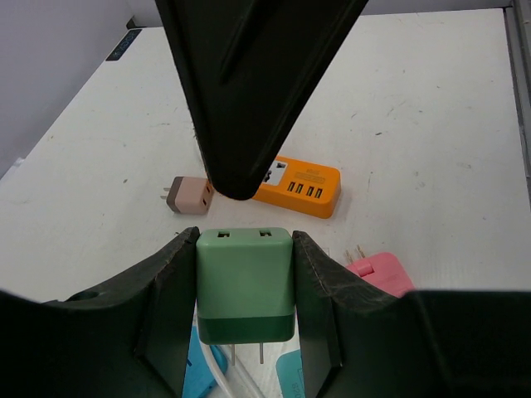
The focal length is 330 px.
**Imagine the robot picked up the plug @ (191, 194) and placed it at the teal charger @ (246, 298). Would it have moved the object closer to the camera or farther from the camera?
A: farther
B: closer**
B

**Is the teal charger closer to the camera or farther from it than the orange power strip?
A: farther
B: closer**
B

**The orange power strip is the target. Which way does the plug have to move in the image to reach it, right or left?
A: right
B: left**
A

**Is the plug thinner than 4 in across?
A: Yes
B: No**
A

